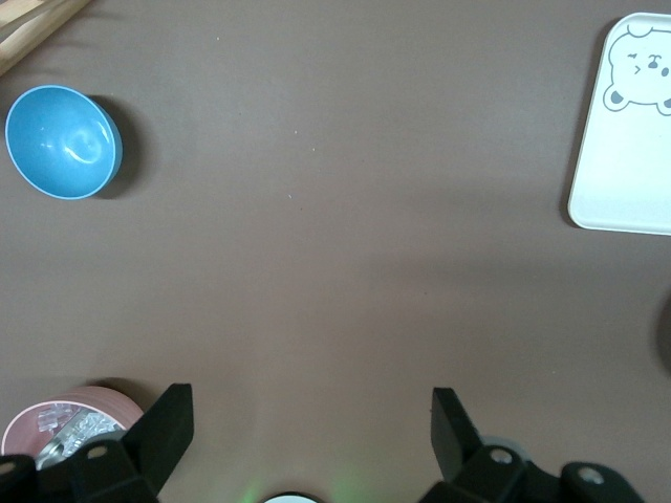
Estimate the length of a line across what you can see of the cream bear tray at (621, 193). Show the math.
Physical size ≈ 26.4 cm
Edge pixels: (620, 21), (620, 230)
Size in pixels = 230 - 21 = 209 px
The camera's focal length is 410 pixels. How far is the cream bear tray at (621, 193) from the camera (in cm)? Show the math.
Distance from the camera = focal length · physical size / size in pixels = 410 · 26.4 / 209 = 51.8 cm
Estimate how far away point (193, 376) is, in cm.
62.7
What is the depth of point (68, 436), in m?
0.595
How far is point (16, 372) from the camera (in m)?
0.629
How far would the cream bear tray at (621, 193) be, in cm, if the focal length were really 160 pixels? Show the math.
Distance from the camera = focal length · physical size / size in pixels = 160 · 26.4 / 209 = 20.2 cm
